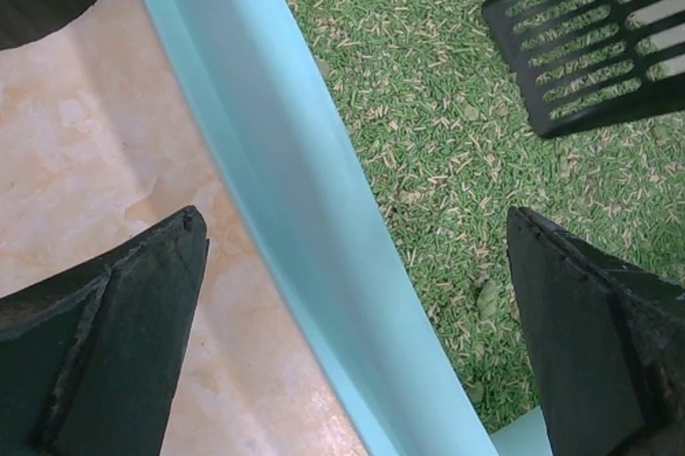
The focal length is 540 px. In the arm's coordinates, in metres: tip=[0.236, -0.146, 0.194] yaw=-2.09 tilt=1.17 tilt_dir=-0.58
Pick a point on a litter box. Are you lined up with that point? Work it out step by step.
Litter box: at (274, 134)
Where the gripper would land if lowered straight down: (342, 239)
Error right in the picture ≈ -0.026 m
Error up in the picture ≈ 0.039 m
Picture right, in the arm's axes = (cos(yaw), sin(yaw)) = (cos(-2.09), sin(-2.09)) = (-0.496, -0.868)
Picture up, in the arm's axes = (-sin(yaw), cos(yaw)) = (0.868, -0.496)
Move = error right × picture right + error up × picture up = -0.026 × (-0.496, -0.868) + 0.039 × (0.868, -0.496) = (0.047, 0.003) m
New position = tip + move = (0.236, -0.146) + (0.047, 0.003) = (0.283, -0.143) m
Length of the move = √(0.047² + 0.003²) = 0.047 m
Lined up (within 0.02 m)? 0.047 ≥ 0.02, so no
